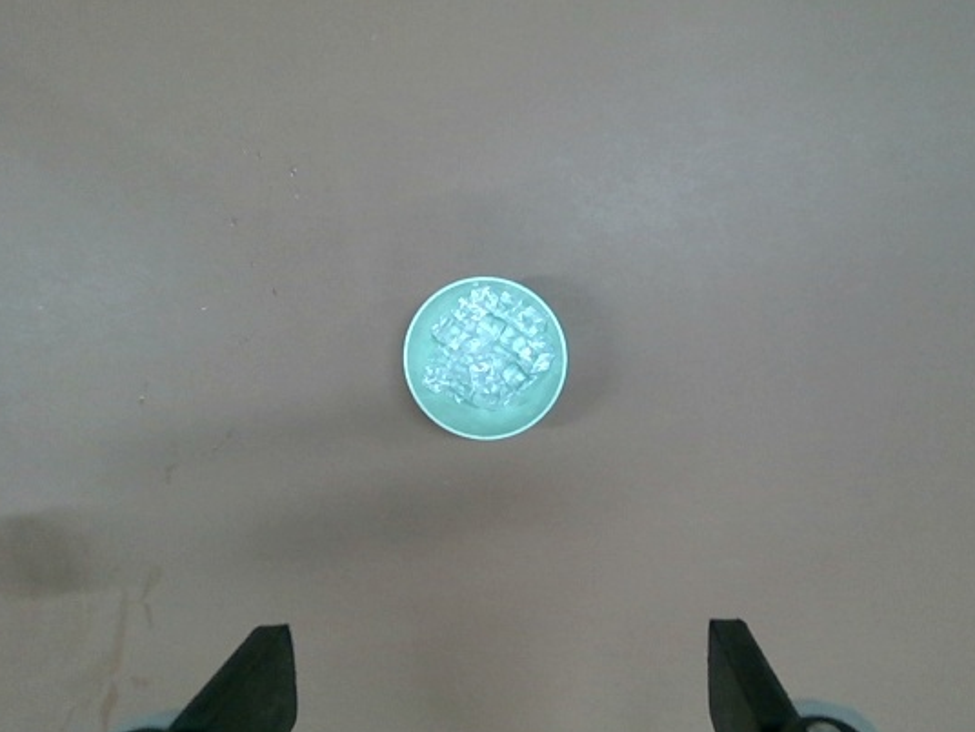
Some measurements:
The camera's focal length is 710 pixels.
Query: How much more forward travel do the fingers need to be level with the pale green bowl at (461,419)?
Result: 43.1 centimetres.
Query: What's the lateral misalignment of the pale green bowl relative to the jaws?
Result: Left by 5.8 centimetres.
